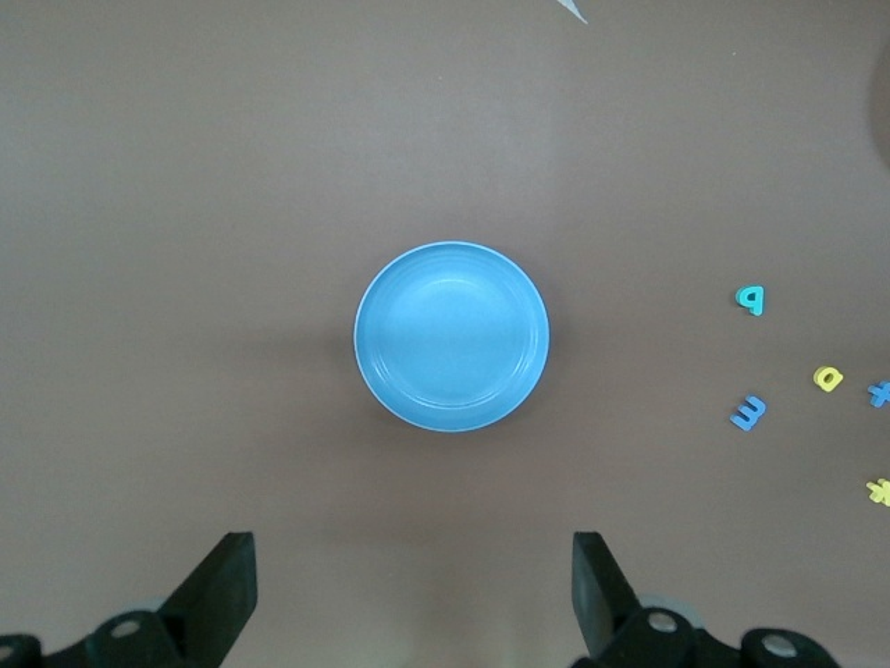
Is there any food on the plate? No, there is no food on the plate.
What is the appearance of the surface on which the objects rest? A plain, greyish-brown flat surface.
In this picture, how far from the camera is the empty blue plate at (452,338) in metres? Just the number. 0.565
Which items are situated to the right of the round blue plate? Several small, colourful pieces, some shaped like letters, are to the right of the plate.
